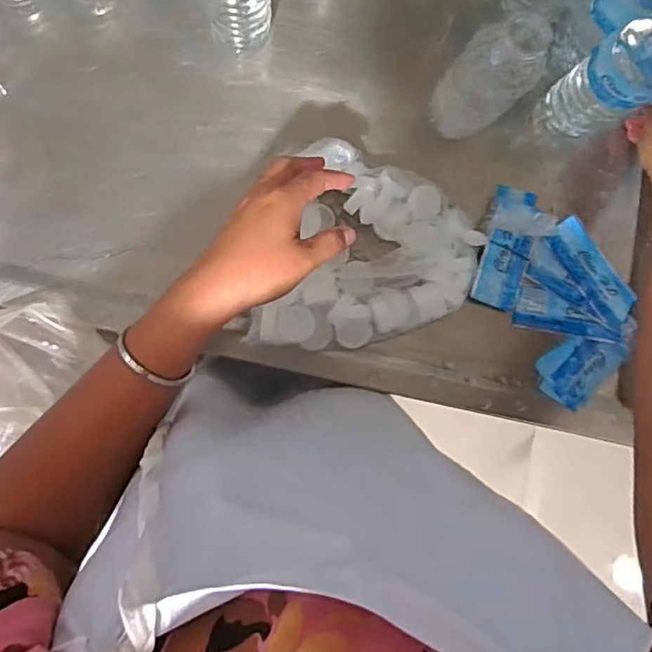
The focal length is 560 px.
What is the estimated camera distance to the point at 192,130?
515 millimetres

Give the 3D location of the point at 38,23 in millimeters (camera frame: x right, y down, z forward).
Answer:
(-293, -308, 511)

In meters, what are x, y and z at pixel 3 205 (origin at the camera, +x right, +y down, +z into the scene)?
(-0.305, -0.116, 0.501)

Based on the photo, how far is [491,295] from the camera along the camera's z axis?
20.45 inches

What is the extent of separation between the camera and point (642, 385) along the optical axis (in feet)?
1.39

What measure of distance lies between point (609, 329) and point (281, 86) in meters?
0.37

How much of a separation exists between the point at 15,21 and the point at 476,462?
1.32 m

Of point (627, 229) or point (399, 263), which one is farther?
point (627, 229)

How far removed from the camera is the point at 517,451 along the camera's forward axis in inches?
57.02

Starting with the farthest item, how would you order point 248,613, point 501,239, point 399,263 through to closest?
point 501,239 → point 399,263 → point 248,613

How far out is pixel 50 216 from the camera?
50.0 centimetres

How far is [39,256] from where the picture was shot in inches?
19.41

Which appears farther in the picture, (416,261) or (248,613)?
(416,261)

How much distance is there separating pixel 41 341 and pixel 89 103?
0.775 feet

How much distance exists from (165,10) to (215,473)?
1.618 ft

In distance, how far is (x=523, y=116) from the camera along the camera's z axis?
52.7 centimetres

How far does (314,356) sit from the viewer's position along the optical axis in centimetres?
52.2

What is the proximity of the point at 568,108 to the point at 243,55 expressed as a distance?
1.040 ft

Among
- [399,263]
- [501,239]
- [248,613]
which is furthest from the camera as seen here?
[501,239]

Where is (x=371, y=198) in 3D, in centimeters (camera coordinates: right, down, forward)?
(4.0, -11.6, 49.2)

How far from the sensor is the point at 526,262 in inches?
20.61

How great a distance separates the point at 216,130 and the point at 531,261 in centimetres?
32.0

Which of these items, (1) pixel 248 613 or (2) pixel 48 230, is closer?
(1) pixel 248 613
